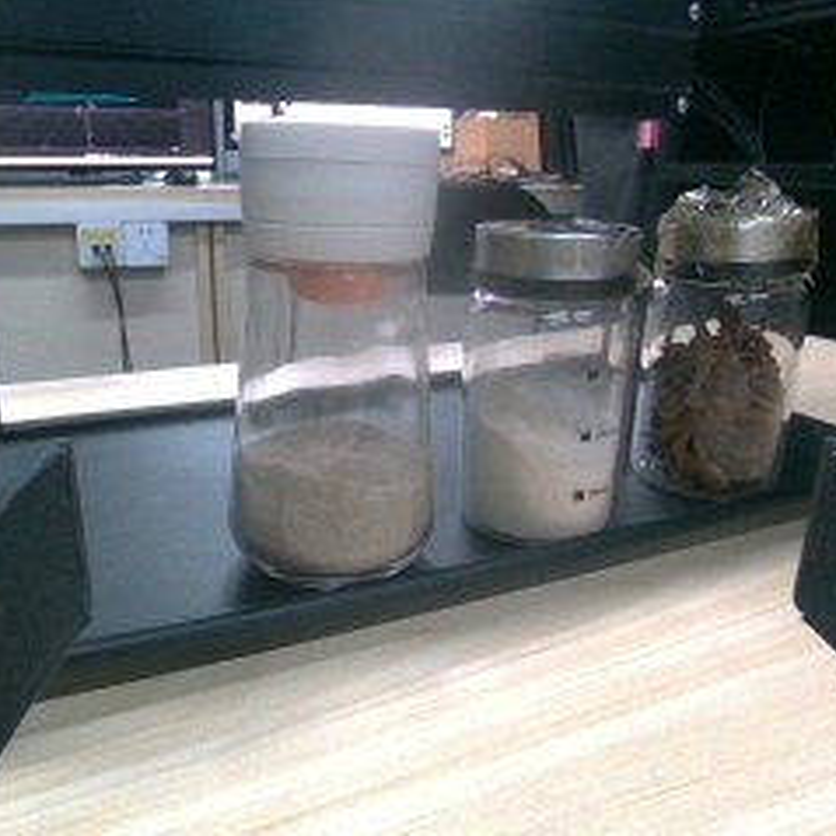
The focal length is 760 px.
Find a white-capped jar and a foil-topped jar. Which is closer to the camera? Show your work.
White-capped jar: at (334, 348), depth ≈ 22.2 cm
Foil-topped jar: at (729, 341), depth ≈ 32.3 cm
Comparison: 22.2 < 32.3
Answer: white-capped jar
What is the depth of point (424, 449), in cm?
25.1
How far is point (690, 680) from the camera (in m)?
0.22
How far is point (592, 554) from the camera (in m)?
0.27
